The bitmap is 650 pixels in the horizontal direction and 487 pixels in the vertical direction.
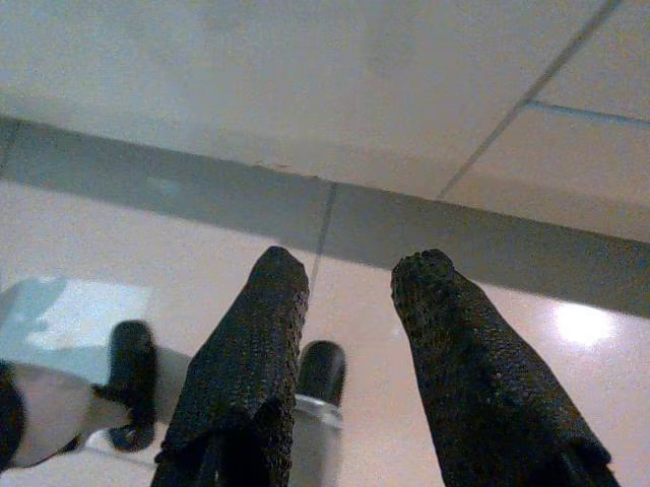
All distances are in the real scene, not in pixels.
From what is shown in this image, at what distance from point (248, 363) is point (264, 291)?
0.058ft

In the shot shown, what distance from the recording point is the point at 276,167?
61.0 centimetres

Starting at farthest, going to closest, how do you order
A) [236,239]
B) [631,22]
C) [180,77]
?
1. [236,239]
2. [180,77]
3. [631,22]

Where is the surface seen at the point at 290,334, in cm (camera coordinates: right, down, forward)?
(-0.5, 1.7, 7.3)

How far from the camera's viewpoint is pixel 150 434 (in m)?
0.58

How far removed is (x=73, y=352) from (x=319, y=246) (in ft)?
1.36

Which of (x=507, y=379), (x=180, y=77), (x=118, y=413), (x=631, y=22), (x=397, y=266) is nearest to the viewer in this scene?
(x=507, y=379)

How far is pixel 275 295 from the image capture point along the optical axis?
0.252ft

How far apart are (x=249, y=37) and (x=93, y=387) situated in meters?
0.42

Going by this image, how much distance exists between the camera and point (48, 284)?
2.148 ft

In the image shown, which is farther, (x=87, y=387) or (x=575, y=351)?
(x=575, y=351)

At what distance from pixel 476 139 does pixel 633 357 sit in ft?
1.47

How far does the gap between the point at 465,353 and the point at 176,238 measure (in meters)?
0.64

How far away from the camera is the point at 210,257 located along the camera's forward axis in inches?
25.20

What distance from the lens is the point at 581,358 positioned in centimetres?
58.3

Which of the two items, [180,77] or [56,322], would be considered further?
[56,322]

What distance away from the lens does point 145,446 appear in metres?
0.59

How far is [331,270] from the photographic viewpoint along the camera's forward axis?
623 millimetres

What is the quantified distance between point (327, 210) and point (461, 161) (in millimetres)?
253

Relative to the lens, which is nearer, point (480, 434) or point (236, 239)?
point (480, 434)

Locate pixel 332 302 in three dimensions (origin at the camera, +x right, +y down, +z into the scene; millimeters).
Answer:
(17, 97, 615)

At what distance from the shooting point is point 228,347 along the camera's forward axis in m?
0.07

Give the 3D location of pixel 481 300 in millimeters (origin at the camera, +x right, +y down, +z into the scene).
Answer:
(30, 12, 76)
